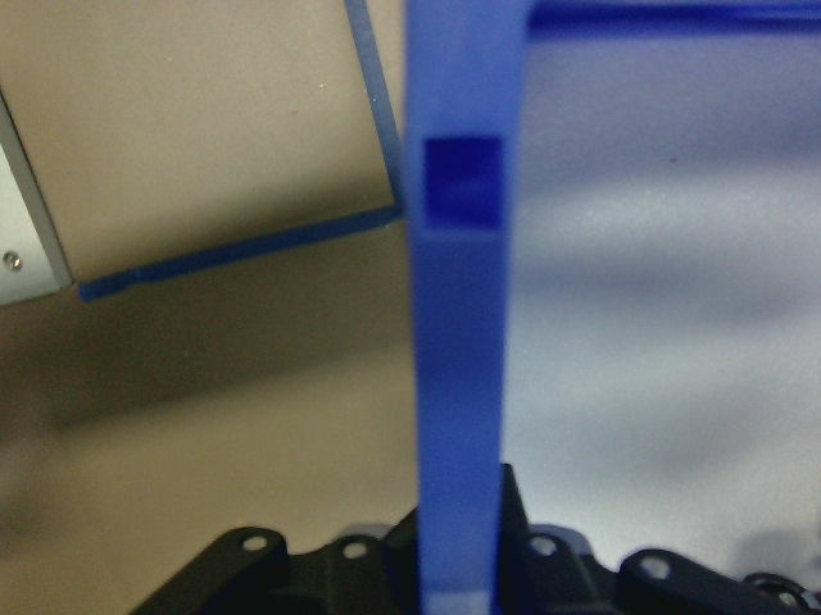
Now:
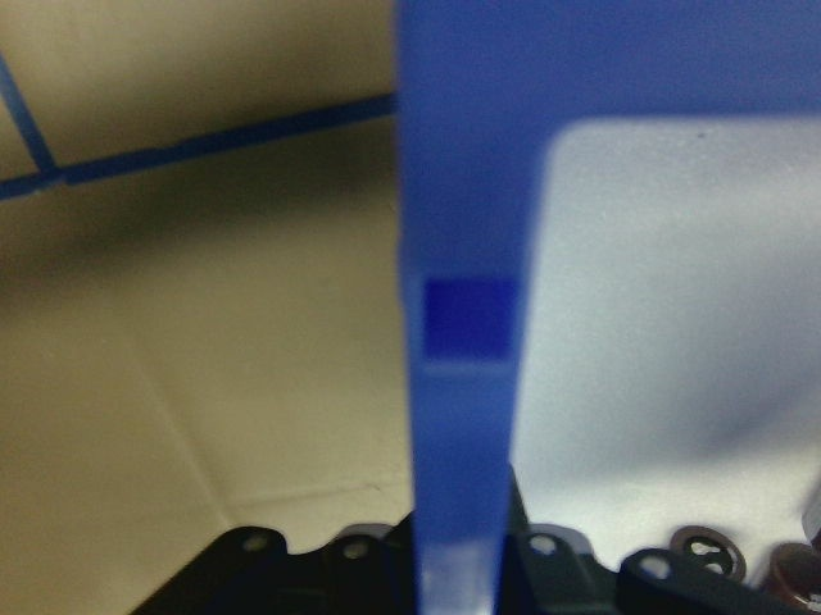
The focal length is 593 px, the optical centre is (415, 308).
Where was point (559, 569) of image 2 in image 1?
on the gripper
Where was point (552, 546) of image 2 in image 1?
on the gripper
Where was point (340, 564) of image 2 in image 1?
on the gripper
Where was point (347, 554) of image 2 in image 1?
on the gripper
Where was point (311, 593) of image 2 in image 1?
on the gripper
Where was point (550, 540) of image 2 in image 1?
on the gripper
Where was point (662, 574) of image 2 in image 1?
on the gripper
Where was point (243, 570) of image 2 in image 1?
on the gripper
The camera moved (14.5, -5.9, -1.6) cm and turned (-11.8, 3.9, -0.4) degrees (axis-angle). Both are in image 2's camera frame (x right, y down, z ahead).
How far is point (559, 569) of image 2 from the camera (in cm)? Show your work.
In image 1: it moves with the camera, so can't triangulate
Estimated depth: about 10.7 cm
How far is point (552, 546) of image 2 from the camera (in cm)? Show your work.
In image 1: it moves with the camera, so can't triangulate
Estimated depth: about 11.6 cm
